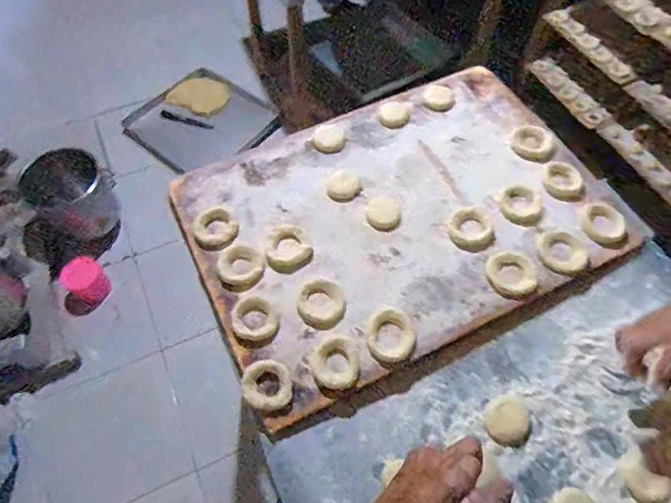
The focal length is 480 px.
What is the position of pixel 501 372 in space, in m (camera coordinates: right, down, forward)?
(0.213, 0.155, 0.616)

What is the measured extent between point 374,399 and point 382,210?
0.27m

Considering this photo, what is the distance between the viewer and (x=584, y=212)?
28.17 inches

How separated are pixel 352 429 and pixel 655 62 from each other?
61.57 inches

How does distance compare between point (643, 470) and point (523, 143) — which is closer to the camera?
point (643, 470)

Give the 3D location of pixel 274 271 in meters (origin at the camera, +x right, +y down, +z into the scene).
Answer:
(-0.084, 0.027, 0.662)

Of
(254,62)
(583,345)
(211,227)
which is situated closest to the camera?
(583,345)

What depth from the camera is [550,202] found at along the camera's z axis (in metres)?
0.72

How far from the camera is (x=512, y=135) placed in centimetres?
77.0

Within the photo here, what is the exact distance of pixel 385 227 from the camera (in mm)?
700

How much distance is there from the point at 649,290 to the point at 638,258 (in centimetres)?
4.8

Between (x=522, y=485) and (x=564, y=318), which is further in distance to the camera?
(x=564, y=318)

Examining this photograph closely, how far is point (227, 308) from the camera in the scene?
63.4 centimetres

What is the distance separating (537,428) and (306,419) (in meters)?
0.28

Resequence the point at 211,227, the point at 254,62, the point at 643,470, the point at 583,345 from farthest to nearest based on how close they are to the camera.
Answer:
the point at 254,62 → the point at 211,227 → the point at 583,345 → the point at 643,470

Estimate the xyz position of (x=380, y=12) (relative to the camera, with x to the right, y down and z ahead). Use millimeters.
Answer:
(173, -909, 1826)

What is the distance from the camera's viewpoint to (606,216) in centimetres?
70.3

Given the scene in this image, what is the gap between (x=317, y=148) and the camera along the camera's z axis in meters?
0.78

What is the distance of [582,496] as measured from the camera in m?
0.53

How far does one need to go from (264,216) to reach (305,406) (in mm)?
283

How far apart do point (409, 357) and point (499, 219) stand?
0.24 meters

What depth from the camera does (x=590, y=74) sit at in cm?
171.4

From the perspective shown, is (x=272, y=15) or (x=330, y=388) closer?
(x=330, y=388)
